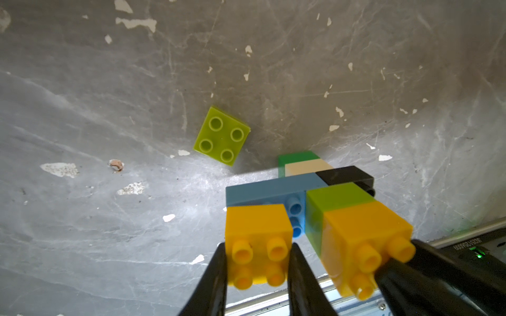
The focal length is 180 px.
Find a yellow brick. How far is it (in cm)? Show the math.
Position in the image: (259, 231)
Edge pixels: (225, 248), (291, 245)
Apparent size = sqrt((291 - 225)^2 + (248 - 245)^2) = 66 px
Physical size: about 3.1 cm
Depth = focal length * physical size / apparent size = 180 * 3.1 / 66 = 8.5 cm
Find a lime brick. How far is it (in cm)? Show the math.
Position in the image: (224, 133)
Edge pixels: (211, 157), (231, 116)
Apparent size = sqrt((231 - 211)^2 + (157 - 116)^2) = 46 px
Physical size: about 3.1 cm
Depth = focal length * physical size / apparent size = 180 * 3.1 / 46 = 12.1 cm
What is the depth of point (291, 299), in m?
0.080
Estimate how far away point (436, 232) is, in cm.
23.7
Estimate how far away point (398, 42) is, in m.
0.148
